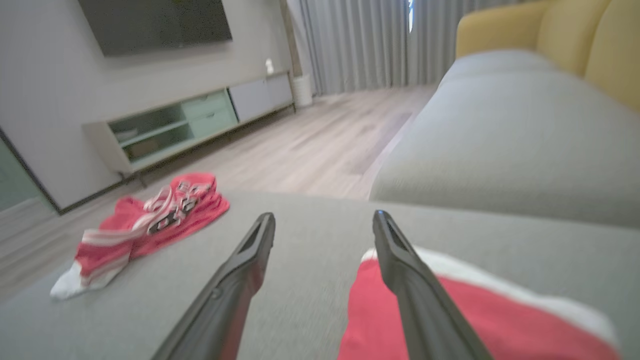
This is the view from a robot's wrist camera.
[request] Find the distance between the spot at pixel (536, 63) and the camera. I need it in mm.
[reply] About 1189 mm from the camera.
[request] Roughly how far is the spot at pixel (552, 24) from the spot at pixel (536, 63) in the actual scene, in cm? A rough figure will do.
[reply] Approximately 66 cm.
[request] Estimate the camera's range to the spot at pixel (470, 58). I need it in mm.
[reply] Roughly 1775 mm.
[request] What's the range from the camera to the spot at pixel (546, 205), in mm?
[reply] Approximately 378 mm.
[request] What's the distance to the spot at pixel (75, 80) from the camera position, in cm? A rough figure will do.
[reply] The depth is 160 cm.
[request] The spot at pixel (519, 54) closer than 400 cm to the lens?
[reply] Yes
